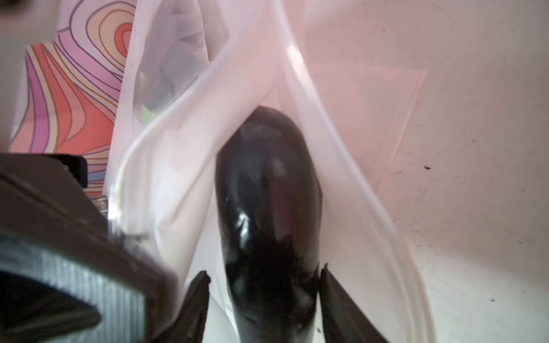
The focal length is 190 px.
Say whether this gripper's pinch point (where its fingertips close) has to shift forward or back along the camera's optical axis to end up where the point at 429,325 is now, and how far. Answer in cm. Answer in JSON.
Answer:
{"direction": "forward", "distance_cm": 3.5}

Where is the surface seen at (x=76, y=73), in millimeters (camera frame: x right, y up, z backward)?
(-483, 233, -493)

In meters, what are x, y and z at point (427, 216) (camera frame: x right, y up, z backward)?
(0.114, -0.030, -0.134)

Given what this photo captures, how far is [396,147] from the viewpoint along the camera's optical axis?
0.482 ft

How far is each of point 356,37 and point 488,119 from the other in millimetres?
111

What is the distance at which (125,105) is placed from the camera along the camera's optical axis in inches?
19.64

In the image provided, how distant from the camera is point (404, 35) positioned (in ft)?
0.49

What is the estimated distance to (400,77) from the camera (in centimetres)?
14.9

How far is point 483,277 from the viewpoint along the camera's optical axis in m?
0.12

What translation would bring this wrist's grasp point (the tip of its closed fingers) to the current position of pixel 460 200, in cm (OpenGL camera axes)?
(12.7, 3.3, -3.0)

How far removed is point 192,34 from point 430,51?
263 millimetres

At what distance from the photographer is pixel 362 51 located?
166mm

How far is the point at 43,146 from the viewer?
1.567 feet

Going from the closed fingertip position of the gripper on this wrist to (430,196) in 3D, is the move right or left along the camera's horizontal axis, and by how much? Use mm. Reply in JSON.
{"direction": "right", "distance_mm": 115}

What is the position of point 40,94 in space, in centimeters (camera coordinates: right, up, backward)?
(-53.5, 17.1, -45.7)

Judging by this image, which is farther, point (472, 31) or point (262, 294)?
point (472, 31)

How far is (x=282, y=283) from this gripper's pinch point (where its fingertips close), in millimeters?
15

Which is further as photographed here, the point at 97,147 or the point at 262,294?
the point at 97,147

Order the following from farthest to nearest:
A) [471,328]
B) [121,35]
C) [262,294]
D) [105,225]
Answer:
[121,35], [471,328], [262,294], [105,225]

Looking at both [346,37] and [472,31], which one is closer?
[472,31]

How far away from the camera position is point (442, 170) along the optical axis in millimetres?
131

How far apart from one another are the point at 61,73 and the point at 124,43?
17.0cm

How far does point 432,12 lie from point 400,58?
3.2 cm

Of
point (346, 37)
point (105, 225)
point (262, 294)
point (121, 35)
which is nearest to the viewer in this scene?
point (105, 225)

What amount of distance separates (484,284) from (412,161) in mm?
80

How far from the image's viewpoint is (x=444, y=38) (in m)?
0.14
